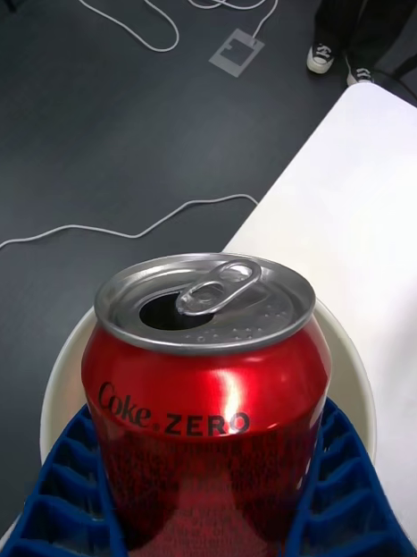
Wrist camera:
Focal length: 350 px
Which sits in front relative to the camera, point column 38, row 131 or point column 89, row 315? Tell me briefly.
Looks like point column 89, row 315.
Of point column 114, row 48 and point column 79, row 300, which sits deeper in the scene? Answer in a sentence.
It's point column 114, row 48.
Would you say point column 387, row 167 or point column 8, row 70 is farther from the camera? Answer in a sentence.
My answer is point column 8, row 70.
